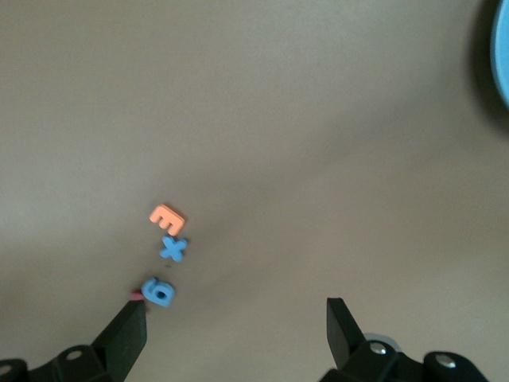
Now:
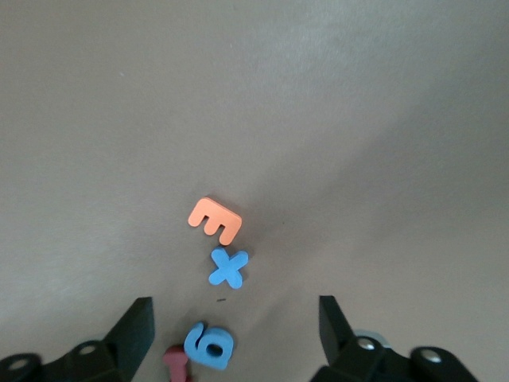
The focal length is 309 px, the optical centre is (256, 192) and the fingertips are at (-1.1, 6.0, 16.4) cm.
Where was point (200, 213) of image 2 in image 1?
[156, 214]
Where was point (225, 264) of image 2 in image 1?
[171, 246]
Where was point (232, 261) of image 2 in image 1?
[176, 245]
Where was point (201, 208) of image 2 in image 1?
[158, 211]
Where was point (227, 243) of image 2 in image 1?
[173, 234]
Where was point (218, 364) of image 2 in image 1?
[163, 303]
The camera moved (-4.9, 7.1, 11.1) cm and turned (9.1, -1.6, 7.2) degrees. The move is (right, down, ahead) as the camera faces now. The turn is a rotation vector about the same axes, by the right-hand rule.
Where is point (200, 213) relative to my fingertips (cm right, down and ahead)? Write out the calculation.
Match in image 1: (156, 214)
Lens distortion: small
Corrected for the turn = (156, 214) rotated by (-9.1, 1.6, -7.2) degrees = (170, 276)
Shift in y = 276 - 213 = 63 px
Pixels from centre = 276 - 192 = 84 px
Depth = (focal length × move down - pixels from centre × move ahead) / shift = (309 × 7.1 - 84 × 11.1) / 63 = (2193.9 - 932.4) / 63 = 1261.5 / 63 = 20.0 cm
Right of the camera = (x - centre x) × depth / focal length = (200 - 256) × 20.0 / 309 = -3.6 cm
Down from the camera = (y - centre y) × depth / focal length = (213 - 192) × 20.0 / 309 = 1.4 cm
From the fingertips = (right, down, depth) - fingertips = (-3.6, 1.4, 20.0) - (-1.1, 6.0, 16.4) = (-2.5, -4.6, 3.6) cm
Between the fingers? no
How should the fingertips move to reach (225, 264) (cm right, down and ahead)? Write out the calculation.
Match in image 1: (171, 246)
Lens distortion: small
Corrected for the turn = (171, 246) rotated by (-9.1, 1.6, -7.2) degrees = (188, 308)
Shift in y = 308 - 264 = 44 px
Pixels from centre = 308 - 192 = 116 px
Depth = (focal length × move down - pixels from centre × move ahead) / shift = (309 × 7.1 - 116 × 11.1) / 44 = (2193.9 - 1287.6) / 44 = 906.3 / 44 = 20.6 cm
Right of the camera = (x - centre x) × depth / focal length = (225 - 256) × 20.6 / 309 = -2.1 cm
Down from the camera = (y - centre y) × depth / focal length = (264 - 192) × 20.6 / 309 = 4.8 cm
From the fingertips = (right, down, depth) - fingertips = (-2.1, 4.8, 20.6) - (-1.1, 6.0, 16.4) = (-1.0, -1.2, 4.2) cm
Between the fingers? no
